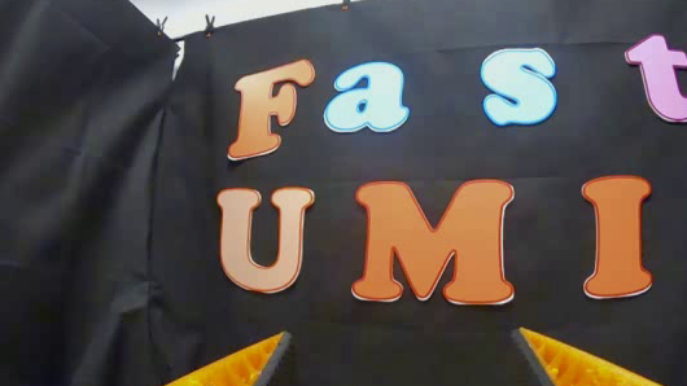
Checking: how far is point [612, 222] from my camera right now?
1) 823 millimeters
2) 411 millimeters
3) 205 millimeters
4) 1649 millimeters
1
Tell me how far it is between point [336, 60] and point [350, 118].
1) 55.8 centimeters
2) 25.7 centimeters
2
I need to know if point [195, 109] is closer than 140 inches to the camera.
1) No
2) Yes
2
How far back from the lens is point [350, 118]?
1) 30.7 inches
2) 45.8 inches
2
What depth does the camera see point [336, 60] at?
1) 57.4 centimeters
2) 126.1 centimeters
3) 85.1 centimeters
2
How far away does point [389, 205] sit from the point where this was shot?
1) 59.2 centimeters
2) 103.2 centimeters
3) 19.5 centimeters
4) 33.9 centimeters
2
